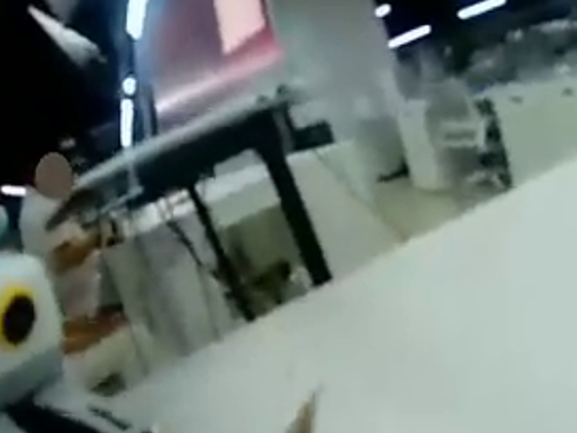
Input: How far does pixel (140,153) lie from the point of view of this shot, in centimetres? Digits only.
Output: 36.1
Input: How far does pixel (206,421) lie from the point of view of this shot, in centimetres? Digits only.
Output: 25.5
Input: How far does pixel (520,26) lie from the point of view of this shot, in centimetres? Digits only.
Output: 408.9
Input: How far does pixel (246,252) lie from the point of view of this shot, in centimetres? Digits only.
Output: 194.3
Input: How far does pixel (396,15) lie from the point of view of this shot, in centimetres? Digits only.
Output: 456.1
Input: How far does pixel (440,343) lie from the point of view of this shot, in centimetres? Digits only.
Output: 24.4
